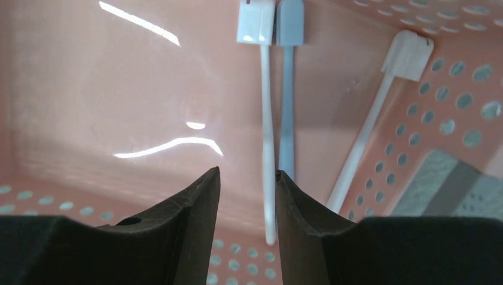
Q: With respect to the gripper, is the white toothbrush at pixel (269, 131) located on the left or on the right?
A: right
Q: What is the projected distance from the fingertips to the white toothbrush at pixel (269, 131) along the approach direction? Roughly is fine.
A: 5 centimeters
